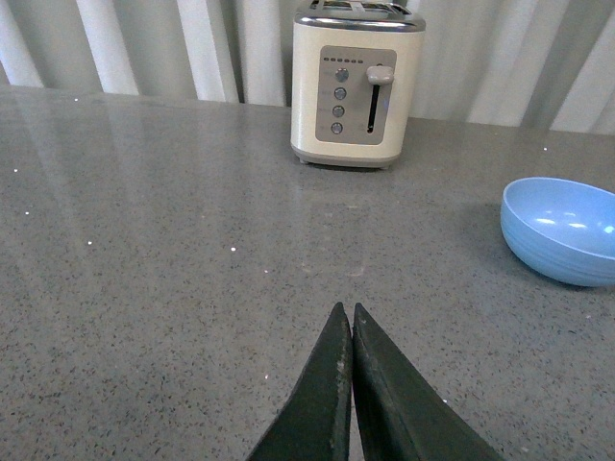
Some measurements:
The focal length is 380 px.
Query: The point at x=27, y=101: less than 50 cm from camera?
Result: No
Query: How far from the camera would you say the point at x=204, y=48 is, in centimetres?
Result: Approximately 70.2 cm.
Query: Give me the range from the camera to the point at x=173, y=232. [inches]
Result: Its depth is about 15.6 in.
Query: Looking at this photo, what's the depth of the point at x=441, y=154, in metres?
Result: Roughly 0.598 m from the viewpoint.
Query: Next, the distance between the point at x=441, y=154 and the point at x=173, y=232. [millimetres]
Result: About 422 mm apart.
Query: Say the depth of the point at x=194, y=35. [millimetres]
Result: I'd say 692 mm.
